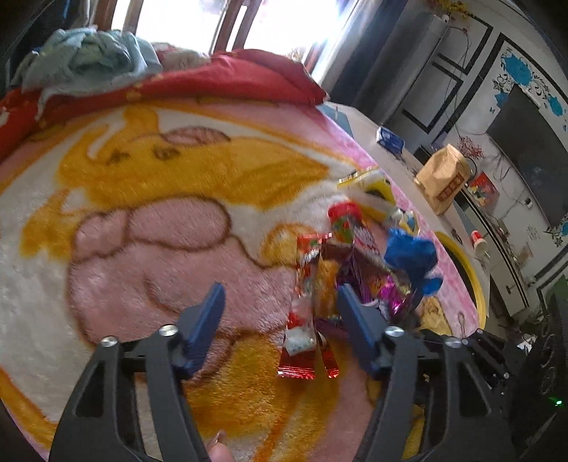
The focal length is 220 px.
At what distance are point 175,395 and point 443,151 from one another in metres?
1.011

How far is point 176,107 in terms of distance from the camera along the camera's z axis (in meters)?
0.262

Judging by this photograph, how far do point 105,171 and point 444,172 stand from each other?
3.177 feet

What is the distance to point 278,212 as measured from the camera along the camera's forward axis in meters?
0.200

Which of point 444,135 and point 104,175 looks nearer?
point 104,175

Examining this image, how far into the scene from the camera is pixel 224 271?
147 millimetres

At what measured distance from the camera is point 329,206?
0.773ft

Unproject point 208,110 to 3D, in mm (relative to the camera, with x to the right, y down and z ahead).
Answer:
(-112, -188, 281)

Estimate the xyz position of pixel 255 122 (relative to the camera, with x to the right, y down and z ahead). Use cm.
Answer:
(-4.1, -16.9, 30.0)

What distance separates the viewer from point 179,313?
0.387ft

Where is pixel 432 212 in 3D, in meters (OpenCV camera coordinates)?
(0.589, -0.084, 0.710)

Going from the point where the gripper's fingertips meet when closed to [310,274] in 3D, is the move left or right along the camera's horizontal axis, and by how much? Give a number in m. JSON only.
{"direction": "right", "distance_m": 0.019}

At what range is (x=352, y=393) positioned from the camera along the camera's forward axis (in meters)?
0.120

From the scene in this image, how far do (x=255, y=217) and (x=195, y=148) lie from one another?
113mm

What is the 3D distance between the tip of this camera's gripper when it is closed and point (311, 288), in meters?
0.022

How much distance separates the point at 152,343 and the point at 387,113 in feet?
7.987

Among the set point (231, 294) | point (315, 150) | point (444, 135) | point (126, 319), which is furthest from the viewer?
point (444, 135)

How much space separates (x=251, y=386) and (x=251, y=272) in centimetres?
8.0

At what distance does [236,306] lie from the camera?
0.135 m

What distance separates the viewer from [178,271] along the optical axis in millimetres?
134

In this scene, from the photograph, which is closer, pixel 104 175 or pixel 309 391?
pixel 309 391

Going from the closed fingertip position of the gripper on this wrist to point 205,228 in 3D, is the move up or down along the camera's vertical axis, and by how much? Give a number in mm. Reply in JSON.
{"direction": "up", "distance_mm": 39}

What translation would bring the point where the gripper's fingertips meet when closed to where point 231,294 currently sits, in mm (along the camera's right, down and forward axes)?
(-34, 5, 9)

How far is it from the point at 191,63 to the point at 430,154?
2.019m

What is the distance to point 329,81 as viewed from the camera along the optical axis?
1484mm

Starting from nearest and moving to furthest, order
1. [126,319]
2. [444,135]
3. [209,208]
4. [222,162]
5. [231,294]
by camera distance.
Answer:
[126,319]
[231,294]
[209,208]
[222,162]
[444,135]

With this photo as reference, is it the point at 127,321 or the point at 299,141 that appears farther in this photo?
the point at 299,141
